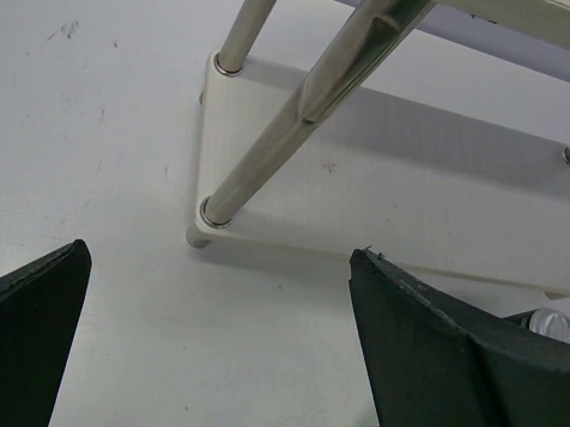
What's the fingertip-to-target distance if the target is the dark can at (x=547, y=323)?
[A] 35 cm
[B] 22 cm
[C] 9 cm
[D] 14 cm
A
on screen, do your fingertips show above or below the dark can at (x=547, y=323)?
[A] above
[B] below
A
